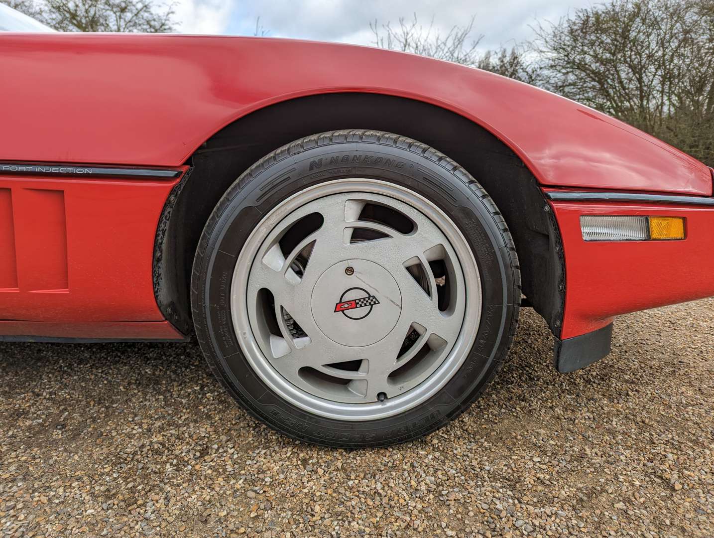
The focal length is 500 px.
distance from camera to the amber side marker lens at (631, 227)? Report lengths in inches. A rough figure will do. Somewhere near 39 inches.
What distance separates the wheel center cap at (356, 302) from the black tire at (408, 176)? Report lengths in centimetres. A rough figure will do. It comes to 27 centimetres.
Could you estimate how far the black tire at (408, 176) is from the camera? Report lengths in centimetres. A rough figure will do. Its depth is about 96 centimetres.
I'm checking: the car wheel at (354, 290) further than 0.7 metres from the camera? Yes
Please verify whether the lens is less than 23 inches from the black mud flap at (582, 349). No
